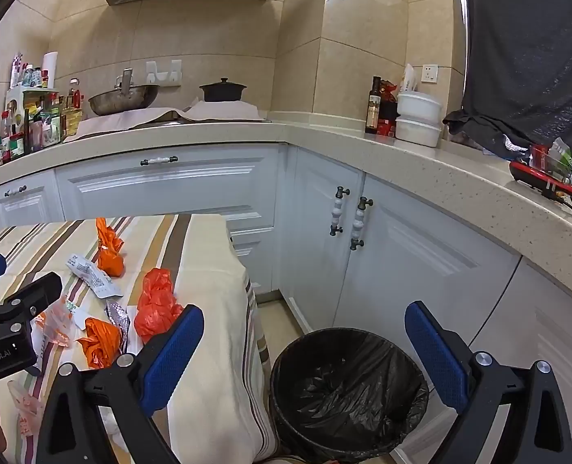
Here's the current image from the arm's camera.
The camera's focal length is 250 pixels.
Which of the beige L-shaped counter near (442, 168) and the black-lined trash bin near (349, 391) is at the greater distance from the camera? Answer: The black-lined trash bin.
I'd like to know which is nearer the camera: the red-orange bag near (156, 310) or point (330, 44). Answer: The red-orange bag near (156, 310).
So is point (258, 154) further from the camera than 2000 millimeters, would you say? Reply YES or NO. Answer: NO.
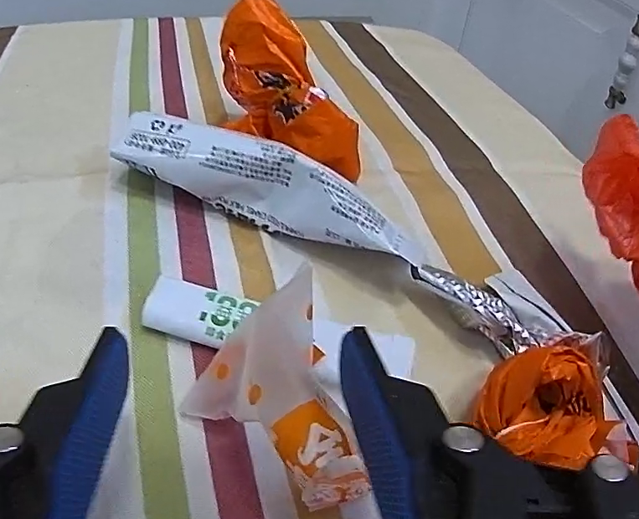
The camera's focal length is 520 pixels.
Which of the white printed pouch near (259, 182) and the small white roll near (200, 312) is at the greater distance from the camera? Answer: The white printed pouch.
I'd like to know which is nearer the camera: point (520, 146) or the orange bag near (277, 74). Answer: The orange bag near (277, 74).
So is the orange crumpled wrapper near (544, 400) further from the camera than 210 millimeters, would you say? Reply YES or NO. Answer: NO.
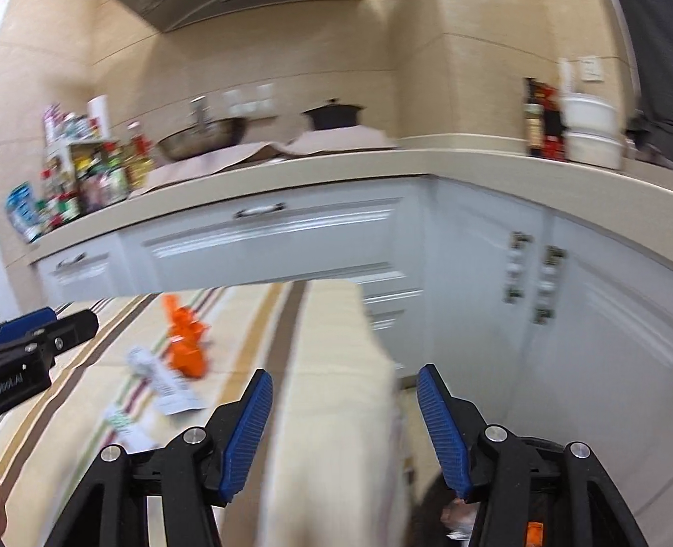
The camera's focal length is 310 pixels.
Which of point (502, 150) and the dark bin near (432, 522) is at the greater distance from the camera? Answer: Point (502, 150).
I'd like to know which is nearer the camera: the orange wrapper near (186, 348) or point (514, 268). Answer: The orange wrapper near (186, 348).
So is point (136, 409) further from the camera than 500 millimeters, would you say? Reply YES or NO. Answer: NO.
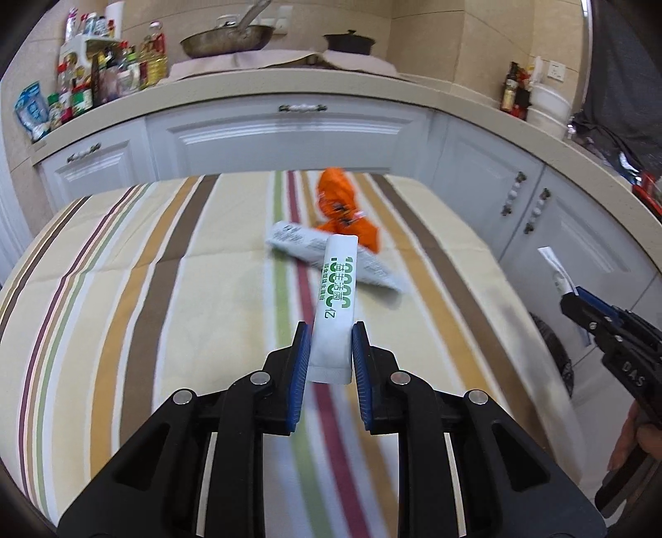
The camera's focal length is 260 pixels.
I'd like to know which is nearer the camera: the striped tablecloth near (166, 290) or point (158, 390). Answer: Point (158, 390).
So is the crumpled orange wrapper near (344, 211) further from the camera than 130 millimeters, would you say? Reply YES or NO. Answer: YES.
